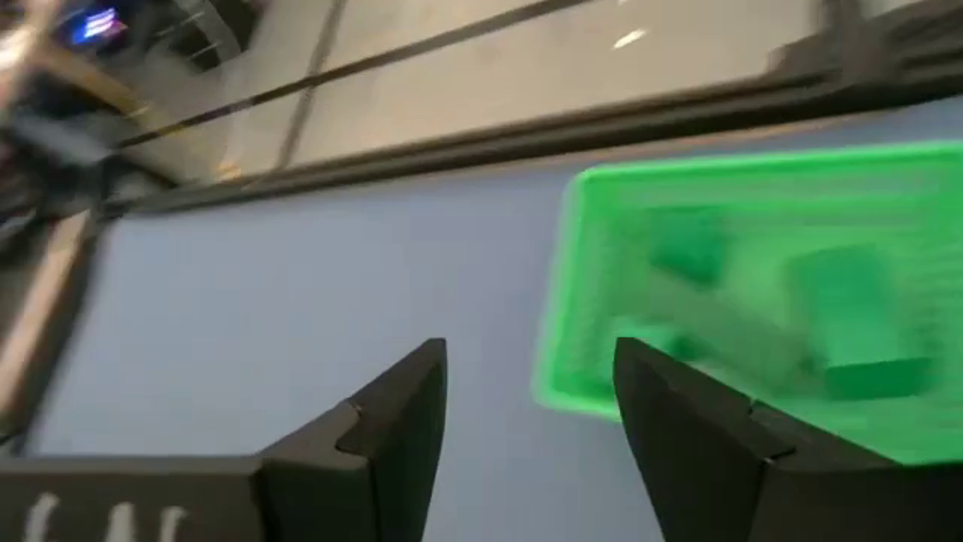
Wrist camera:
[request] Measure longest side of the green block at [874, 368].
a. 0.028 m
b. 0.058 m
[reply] b
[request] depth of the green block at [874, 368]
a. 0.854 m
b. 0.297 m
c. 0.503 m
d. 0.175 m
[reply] d
